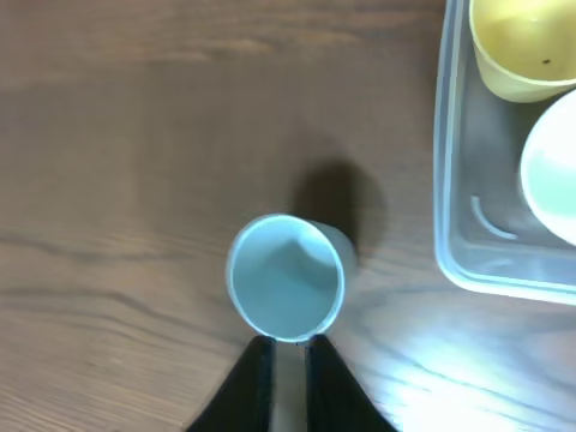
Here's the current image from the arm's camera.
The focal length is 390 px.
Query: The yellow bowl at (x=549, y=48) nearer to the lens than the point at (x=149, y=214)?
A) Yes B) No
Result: A) Yes
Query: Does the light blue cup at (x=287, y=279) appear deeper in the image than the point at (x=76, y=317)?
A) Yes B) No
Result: B) No
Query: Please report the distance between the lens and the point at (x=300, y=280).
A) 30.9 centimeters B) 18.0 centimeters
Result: A) 30.9 centimeters
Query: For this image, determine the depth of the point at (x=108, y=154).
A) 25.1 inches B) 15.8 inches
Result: B) 15.8 inches
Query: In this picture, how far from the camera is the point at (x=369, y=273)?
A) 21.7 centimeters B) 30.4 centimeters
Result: B) 30.4 centimeters
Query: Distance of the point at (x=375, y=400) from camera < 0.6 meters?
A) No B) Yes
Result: B) Yes
